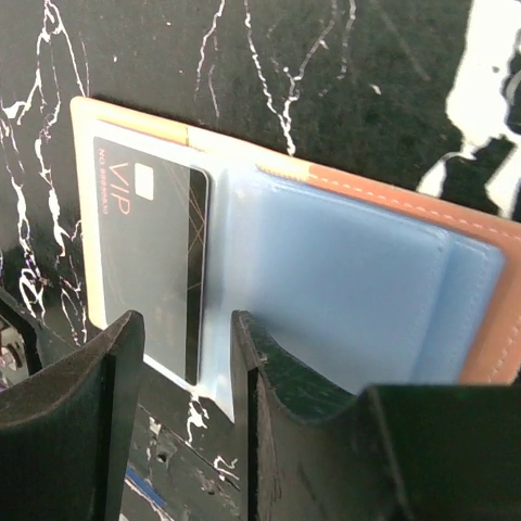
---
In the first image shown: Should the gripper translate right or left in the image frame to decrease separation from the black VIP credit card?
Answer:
Left.
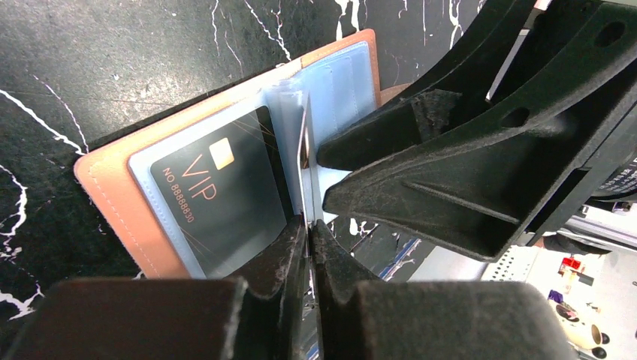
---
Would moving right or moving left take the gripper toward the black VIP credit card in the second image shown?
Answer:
Left.
